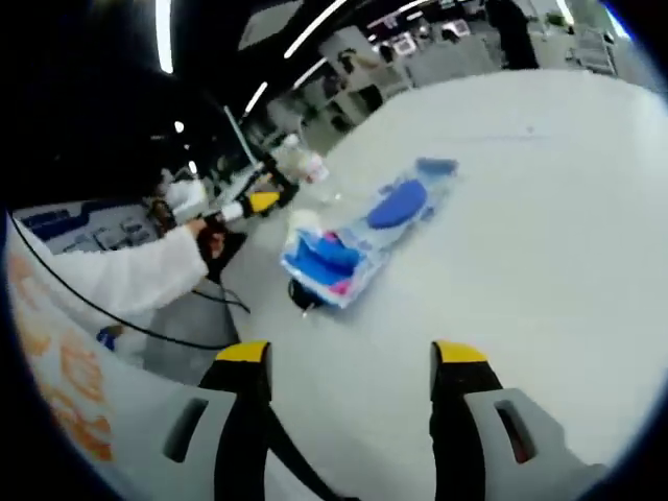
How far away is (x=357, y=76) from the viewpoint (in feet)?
8.260

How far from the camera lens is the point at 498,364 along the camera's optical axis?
0.439ft

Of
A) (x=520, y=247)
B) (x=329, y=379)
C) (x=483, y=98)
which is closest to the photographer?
(x=520, y=247)

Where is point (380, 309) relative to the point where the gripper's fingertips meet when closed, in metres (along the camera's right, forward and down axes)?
(0.028, 0.119, 0.020)

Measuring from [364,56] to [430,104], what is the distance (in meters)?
2.816

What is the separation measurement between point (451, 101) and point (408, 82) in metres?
2.361

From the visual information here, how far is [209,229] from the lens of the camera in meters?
0.314

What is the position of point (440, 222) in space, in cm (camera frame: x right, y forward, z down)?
(12.6, 27.6, -2.9)

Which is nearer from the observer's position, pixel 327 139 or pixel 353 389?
pixel 353 389

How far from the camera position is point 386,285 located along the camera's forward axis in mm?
265

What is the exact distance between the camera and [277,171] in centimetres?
81.6

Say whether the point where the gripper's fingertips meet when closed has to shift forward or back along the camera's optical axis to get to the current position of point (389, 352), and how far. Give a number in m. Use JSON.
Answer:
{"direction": "forward", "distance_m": 0.076}

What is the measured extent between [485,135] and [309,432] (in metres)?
0.550

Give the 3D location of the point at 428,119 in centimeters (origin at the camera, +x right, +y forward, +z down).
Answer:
(23.1, 52.0, -35.1)

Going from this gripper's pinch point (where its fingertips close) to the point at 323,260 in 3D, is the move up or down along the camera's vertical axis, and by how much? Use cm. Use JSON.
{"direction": "up", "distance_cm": 3.4}

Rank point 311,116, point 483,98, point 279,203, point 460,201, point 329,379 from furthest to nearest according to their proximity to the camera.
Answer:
point 311,116
point 279,203
point 483,98
point 460,201
point 329,379

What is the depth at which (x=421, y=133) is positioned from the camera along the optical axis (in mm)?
488

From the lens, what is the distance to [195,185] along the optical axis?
29.9cm

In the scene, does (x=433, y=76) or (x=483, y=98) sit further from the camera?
(x=433, y=76)

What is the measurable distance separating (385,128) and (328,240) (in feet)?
1.672

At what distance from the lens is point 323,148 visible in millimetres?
4066

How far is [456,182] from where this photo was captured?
30.5 centimetres

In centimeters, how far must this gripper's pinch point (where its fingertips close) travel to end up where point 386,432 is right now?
12.0

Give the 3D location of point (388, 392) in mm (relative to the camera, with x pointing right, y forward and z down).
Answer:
(41, 173, 141)

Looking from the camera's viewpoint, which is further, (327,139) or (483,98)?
(327,139)

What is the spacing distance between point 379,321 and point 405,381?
0.253 ft

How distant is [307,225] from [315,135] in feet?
14.724
